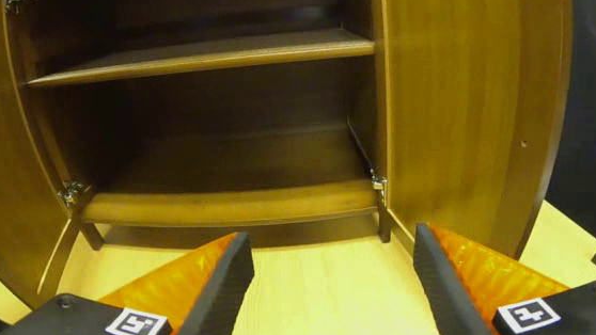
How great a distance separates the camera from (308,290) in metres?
0.53

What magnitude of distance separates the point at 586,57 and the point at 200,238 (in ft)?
3.70

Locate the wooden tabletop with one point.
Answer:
(320, 316)

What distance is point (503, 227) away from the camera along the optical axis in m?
0.24

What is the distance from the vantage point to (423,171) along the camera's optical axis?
38.4 centimetres

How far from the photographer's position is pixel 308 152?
2.584ft

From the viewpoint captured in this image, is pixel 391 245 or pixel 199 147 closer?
pixel 391 245

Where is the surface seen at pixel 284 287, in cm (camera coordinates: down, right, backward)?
(23.1, -2.5, -54.1)

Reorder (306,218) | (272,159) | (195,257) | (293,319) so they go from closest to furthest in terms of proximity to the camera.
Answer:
(195,257) < (293,319) < (306,218) < (272,159)

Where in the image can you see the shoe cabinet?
(214,49)

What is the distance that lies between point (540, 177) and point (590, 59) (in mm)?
866

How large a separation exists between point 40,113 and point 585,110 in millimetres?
1317

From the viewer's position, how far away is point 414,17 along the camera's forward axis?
1.011ft

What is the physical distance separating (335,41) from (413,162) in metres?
0.23

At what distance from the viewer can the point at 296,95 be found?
858mm

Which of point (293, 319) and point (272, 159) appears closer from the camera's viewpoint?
point (293, 319)

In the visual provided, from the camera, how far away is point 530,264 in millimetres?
476

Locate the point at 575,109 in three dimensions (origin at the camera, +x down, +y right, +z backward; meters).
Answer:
(-0.140, 0.831, -0.765)

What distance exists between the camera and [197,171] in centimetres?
73.9
